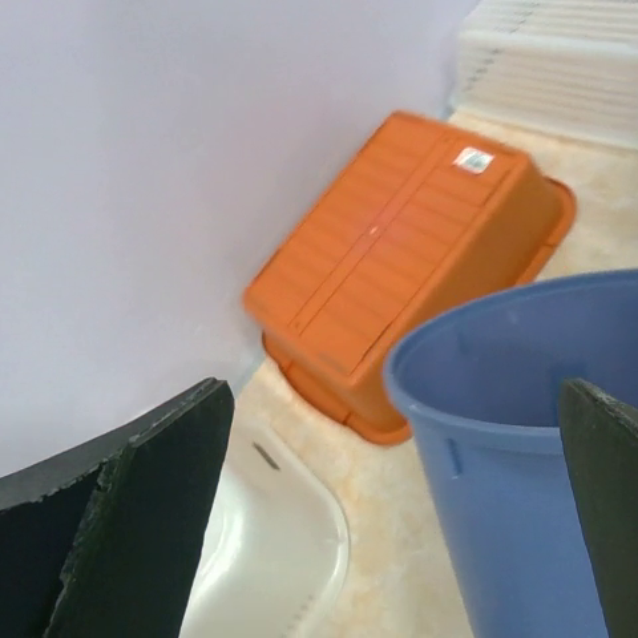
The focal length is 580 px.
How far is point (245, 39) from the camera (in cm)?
59.9
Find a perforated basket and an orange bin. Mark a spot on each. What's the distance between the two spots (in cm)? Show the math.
Perforated basket: pixel (584, 69), depth ~ 62.8 cm
Orange bin: pixel (435, 226), depth ~ 61.2 cm
Gap across the image ~ 24.1 cm
Depth gap = 62.8 - 61.2 = 1.6 cm
Distance = sqrt(gap across the image**2 + depth gap**2) = sqrt(24.1**2 + 1.6**2) = 24.2 cm
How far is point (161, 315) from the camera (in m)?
0.666
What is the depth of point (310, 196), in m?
0.739
